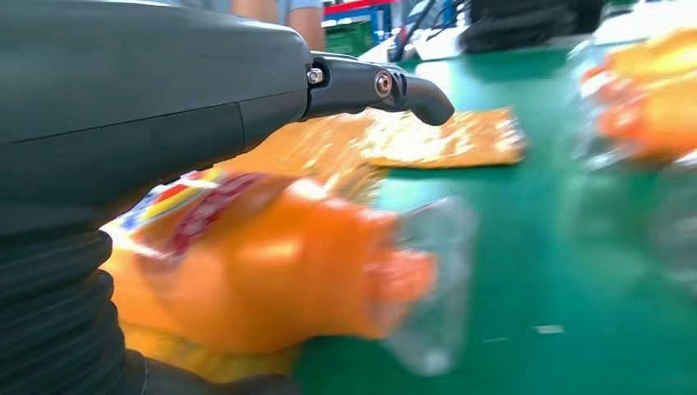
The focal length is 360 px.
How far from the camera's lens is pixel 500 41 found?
0.712 m
